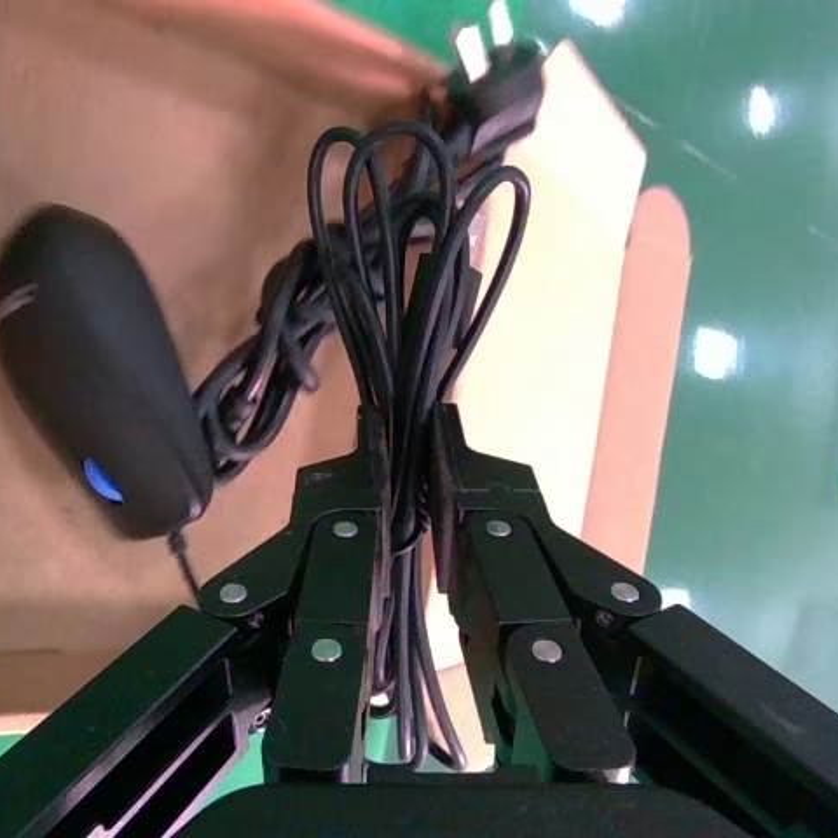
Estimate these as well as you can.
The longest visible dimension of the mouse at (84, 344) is 112 millimeters.
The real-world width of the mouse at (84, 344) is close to 51 millimeters.
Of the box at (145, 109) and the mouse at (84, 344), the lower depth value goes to the mouse.
